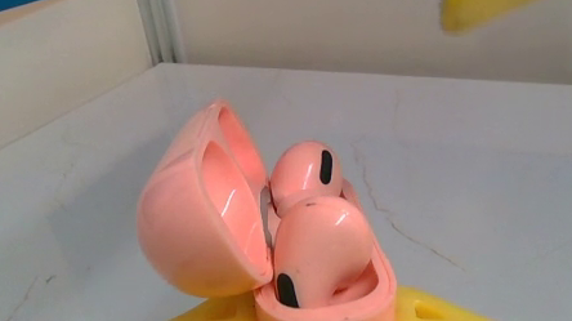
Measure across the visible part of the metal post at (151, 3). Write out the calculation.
True span: about 4.9 cm
Edges: (139, 6), (172, 0)
Span in the image = sqrt((172 - 139)^2 + (6 - 0)^2) = 34 px
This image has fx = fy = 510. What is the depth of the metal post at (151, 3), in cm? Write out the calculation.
Distance = focal length * true span / span in the image = 510 * 4.9 / 34 = 73.5 cm
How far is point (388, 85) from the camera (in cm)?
59.3
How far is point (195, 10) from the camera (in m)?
0.76
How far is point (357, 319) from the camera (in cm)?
6.7
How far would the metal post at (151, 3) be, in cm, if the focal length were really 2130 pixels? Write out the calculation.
Distance = focal length * true span / span in the image = 2130 * 4.9 / 34 = 307.0 cm
